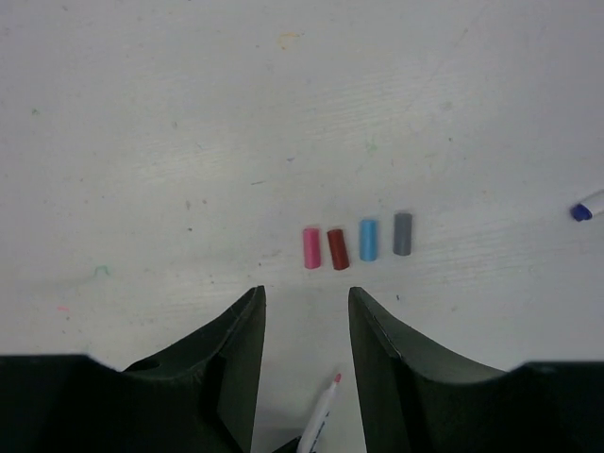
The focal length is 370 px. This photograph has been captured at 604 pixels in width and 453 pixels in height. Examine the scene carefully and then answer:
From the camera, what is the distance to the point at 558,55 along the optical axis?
0.243m

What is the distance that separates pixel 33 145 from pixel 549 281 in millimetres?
436

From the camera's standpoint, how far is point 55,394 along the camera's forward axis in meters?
0.032

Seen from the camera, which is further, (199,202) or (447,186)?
(199,202)

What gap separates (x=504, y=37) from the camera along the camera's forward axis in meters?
0.247

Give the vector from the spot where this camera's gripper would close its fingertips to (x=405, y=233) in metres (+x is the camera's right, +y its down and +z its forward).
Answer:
(0.072, -0.017, 0.123)

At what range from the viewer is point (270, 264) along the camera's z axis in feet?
0.996

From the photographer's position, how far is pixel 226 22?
0.276 m

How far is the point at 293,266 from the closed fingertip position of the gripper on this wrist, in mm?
152

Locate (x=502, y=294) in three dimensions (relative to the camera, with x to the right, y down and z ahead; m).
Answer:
(0.145, 0.047, 0.276)

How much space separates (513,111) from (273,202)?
0.605ft

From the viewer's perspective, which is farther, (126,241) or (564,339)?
(126,241)

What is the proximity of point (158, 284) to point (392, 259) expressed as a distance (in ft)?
0.662

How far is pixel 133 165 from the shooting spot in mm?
309

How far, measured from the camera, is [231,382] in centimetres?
8.3

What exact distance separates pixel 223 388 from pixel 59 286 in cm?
34.5

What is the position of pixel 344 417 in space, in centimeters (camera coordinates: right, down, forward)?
(3.0, 15.9, 31.7)

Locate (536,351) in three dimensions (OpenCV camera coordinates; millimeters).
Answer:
(173, 91, 279)

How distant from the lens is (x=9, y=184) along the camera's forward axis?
13.11 inches

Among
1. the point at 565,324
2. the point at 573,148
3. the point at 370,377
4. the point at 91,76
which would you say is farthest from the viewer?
the point at 91,76

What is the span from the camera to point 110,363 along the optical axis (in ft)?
1.142

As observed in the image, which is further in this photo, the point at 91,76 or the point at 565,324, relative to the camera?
the point at 91,76

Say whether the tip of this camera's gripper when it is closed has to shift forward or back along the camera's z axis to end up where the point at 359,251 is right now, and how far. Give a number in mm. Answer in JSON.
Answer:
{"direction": "forward", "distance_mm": 139}

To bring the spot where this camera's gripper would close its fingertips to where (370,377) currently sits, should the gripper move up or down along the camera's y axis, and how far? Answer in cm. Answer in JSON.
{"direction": "down", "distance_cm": 2.2}

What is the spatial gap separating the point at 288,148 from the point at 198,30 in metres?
0.113

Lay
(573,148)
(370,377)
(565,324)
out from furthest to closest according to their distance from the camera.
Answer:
(565,324)
(573,148)
(370,377)

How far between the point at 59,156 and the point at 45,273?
0.111 metres
